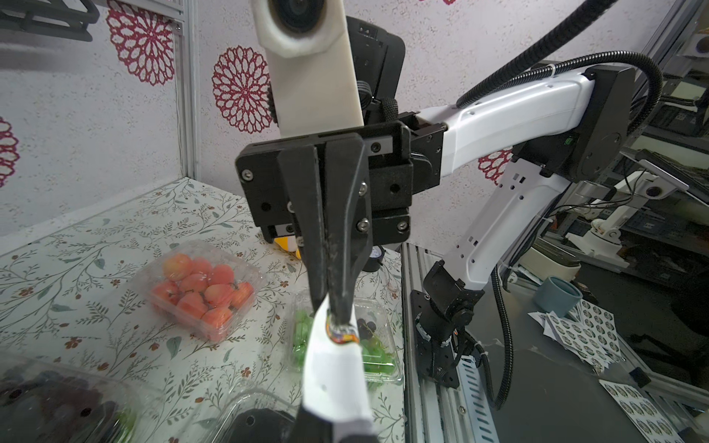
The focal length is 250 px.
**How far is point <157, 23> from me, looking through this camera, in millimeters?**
Depth: 589 millimeters.

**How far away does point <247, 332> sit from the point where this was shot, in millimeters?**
413 millimeters from the camera.

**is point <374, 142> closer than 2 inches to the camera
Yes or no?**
No.

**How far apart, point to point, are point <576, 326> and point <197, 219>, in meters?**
My estimate is 0.976 meters.

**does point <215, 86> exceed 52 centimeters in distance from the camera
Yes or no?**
Yes.

